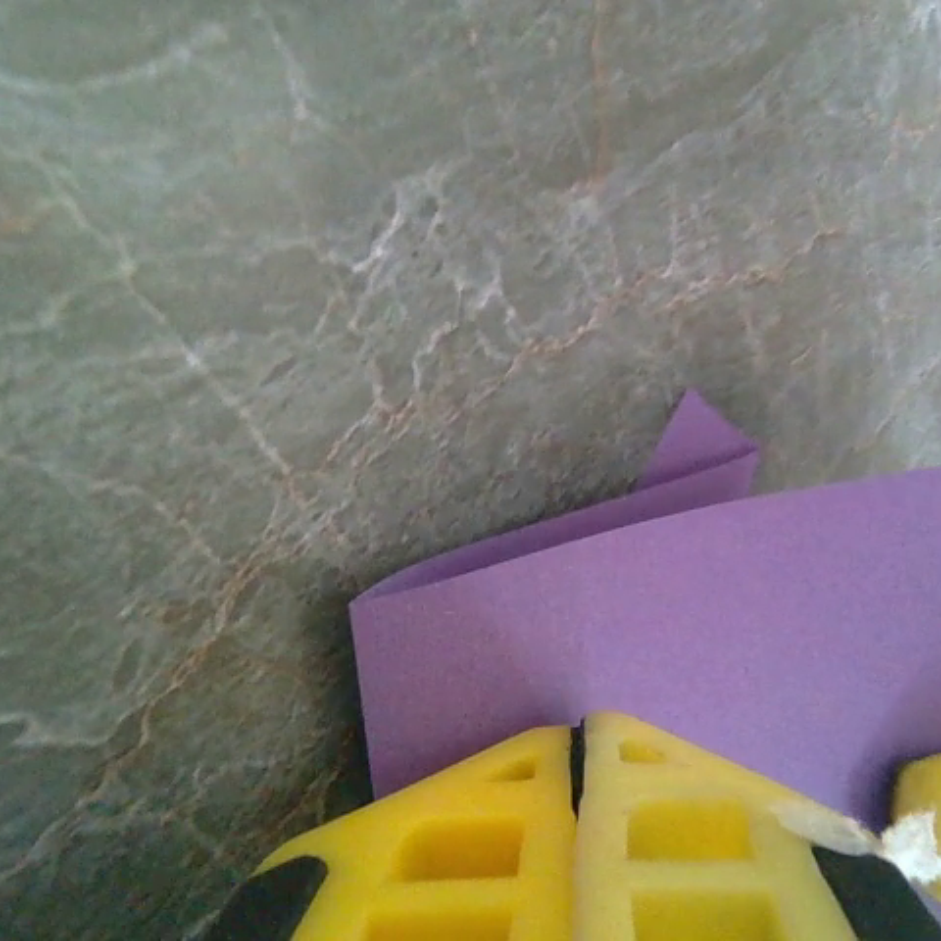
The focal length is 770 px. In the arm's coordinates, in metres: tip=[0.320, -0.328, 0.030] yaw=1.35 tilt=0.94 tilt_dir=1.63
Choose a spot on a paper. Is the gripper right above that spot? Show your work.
Paper: pixel (794, 632)
Spot straight below the gripper: (504, 719)
Offset right in the picture: about 0.032 m
Offset up in the picture: about 0.008 m
Picture right, in the arm's axes = (cos(yaw), sin(yaw)) = (cos(1.35), sin(1.35)) = (0.219, 0.976)
Picture up, in the arm's axes = (-sin(yaw), cos(yaw)) = (-0.976, 0.219)
Move = offset right * picture right + offset up * picture up = 0.032 * (0.219, 0.976) + 0.008 * (-0.976, 0.219) = (-0.001, 0.033) m
New position = tip + move = (0.320, -0.328) + (-0.001, 0.033) = (0.319, -0.295) m
Length of the move = sqrt((-0.001)^2 + 0.033^2) = 0.033 m
Lined up (within 0.02 m)? 0.033 >= 0.02, so no
